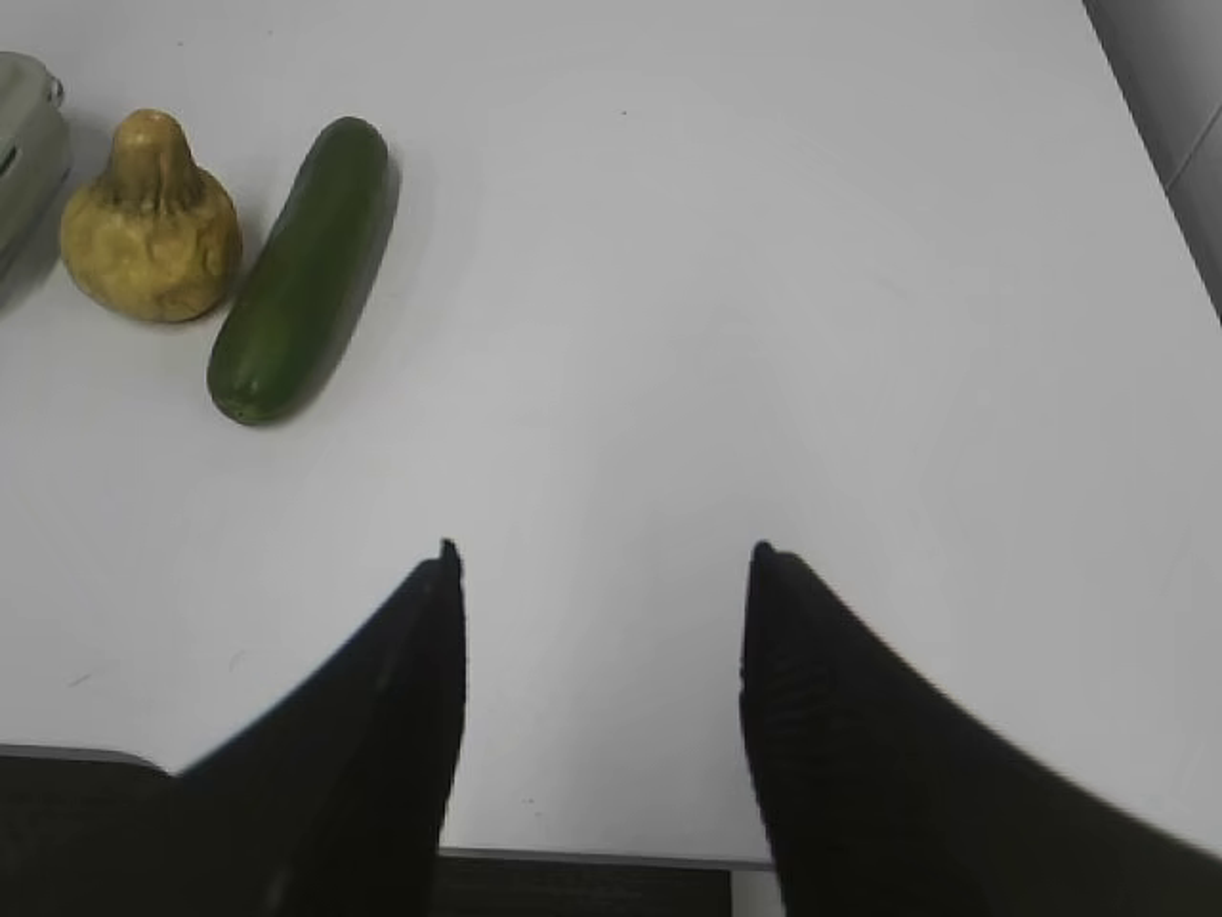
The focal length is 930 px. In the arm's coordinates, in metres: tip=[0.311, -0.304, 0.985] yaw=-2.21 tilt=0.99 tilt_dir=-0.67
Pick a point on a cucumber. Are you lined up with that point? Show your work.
Cucumber: pixel (281, 339)
Going straight down, the gripper lands at: (570, 866)
Error right in the picture ≈ -0.117 m
Error up in the picture ≈ 0.190 m
Picture right, in the arm's axes = (cos(yaw), sin(yaw)) = (cos(-2.21), sin(-2.21)) = (-0.597, -0.803)
Picture up, in the arm's axes = (-sin(yaw), cos(yaw)) = (0.803, -0.597)
Move = error right * picture right + error up * picture up = -0.117 * (-0.597, -0.803) + 0.190 * (0.803, -0.597) = (0.222, -0.019) m
Target = tip + move = (0.311, -0.304) + (0.222, -0.019) = (0.533, -0.323) m
Length of the move = sqrt(0.222^2 + (-0.019)^2) = 0.223 m
Lined up (within 0.02 m)? 0.223 >= 0.02, so no
